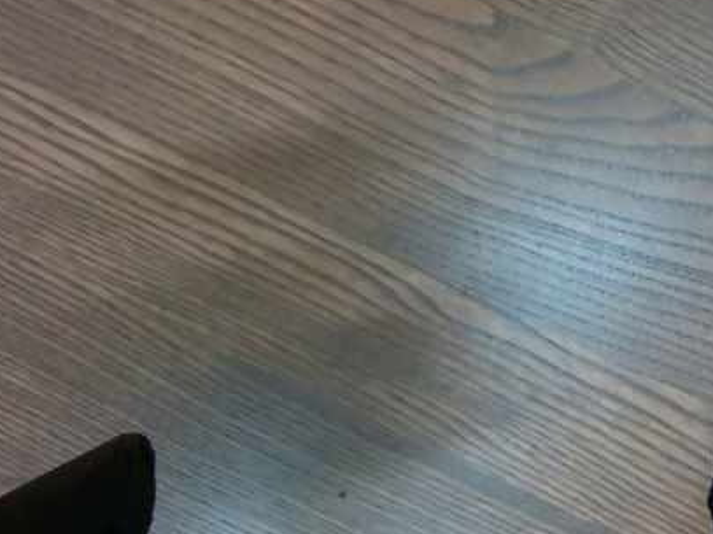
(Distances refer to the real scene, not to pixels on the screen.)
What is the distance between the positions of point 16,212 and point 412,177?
175 mm

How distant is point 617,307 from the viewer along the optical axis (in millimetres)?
248

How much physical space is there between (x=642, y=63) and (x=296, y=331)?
199 millimetres

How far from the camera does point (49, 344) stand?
10.76 inches

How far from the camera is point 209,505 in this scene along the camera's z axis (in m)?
0.269

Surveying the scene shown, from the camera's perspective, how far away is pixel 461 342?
255mm

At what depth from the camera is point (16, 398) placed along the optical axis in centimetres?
27.6

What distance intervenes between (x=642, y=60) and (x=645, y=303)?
4.41 inches

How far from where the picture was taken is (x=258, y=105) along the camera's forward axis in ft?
0.856

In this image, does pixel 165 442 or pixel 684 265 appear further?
pixel 165 442

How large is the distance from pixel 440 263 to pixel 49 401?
185 millimetres

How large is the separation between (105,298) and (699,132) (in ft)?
0.918

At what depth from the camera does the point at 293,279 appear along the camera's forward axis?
0.859ft

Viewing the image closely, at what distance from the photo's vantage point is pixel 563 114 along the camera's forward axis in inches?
9.74

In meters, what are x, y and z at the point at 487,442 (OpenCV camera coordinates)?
(0.060, 0.080, 0.255)

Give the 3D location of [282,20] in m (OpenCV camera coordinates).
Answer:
(-0.032, -0.110, 0.259)

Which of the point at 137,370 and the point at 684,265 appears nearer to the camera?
the point at 684,265

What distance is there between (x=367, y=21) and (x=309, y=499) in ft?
0.713

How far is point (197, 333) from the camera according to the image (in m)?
0.267

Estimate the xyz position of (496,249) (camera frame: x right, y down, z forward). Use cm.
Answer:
(6.4, -0.8, 25.2)
